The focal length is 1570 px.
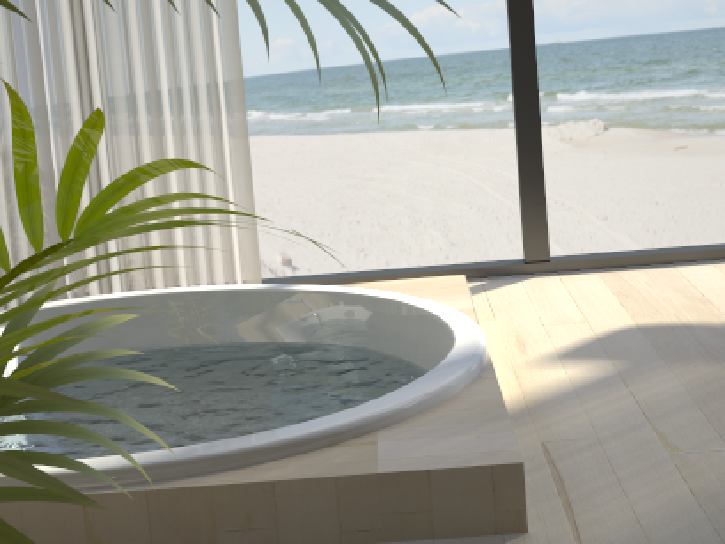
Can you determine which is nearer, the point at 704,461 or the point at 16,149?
the point at 16,149

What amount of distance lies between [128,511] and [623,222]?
1282 centimetres

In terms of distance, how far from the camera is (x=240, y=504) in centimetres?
272

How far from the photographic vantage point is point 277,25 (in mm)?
14755

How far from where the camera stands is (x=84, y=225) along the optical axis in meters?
1.00

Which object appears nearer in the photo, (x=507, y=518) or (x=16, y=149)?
(x=16, y=149)

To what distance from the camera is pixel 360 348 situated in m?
4.03

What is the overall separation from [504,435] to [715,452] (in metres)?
0.47

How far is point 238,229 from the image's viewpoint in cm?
477

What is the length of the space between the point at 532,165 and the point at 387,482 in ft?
7.40

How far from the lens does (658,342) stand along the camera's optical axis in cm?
393

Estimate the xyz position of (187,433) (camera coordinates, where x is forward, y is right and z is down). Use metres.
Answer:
(3.41, -0.38, 0.35)

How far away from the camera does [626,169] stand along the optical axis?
15069 millimetres

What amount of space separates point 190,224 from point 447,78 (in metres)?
14.1

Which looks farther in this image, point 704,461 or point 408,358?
point 408,358

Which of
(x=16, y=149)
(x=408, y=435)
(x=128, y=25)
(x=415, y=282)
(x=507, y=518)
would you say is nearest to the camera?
(x=16, y=149)

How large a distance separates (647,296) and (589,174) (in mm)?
10804

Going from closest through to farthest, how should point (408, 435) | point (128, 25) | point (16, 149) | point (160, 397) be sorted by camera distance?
point (16, 149) → point (408, 435) → point (160, 397) → point (128, 25)

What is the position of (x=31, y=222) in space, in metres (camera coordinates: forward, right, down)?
(1.01, -0.21, -0.03)

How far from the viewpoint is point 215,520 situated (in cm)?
273

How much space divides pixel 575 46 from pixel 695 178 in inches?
66.8

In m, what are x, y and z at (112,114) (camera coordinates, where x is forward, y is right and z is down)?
(4.65, -0.75, -0.47)

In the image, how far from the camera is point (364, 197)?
1515 cm
